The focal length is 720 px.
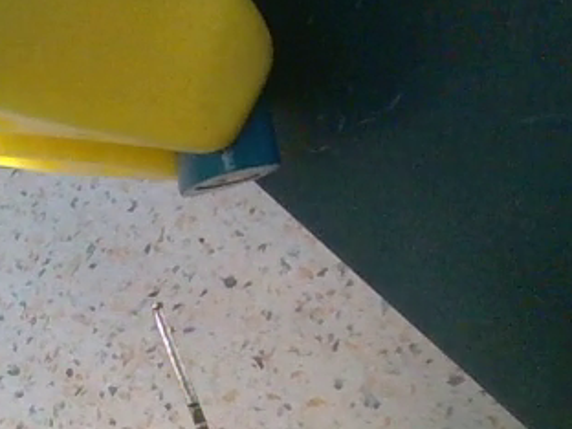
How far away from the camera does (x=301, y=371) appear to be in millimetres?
166

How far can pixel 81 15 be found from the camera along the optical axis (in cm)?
6.4

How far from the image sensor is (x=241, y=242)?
0.191 m

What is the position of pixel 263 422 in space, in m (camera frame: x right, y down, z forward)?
(-0.005, 0.048, 0.163)

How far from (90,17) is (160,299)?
13.5cm

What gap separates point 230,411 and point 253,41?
0.109 m

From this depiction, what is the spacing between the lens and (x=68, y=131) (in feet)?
0.230

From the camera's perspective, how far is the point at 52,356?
0.198 metres

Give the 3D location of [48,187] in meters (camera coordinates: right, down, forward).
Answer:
(-0.079, -0.009, 0.234)

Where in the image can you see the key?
[191,391]

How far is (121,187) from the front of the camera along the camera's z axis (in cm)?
22.0

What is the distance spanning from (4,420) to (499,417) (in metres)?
0.131

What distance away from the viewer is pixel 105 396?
0.603ft

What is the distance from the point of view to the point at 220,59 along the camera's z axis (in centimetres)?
7.9
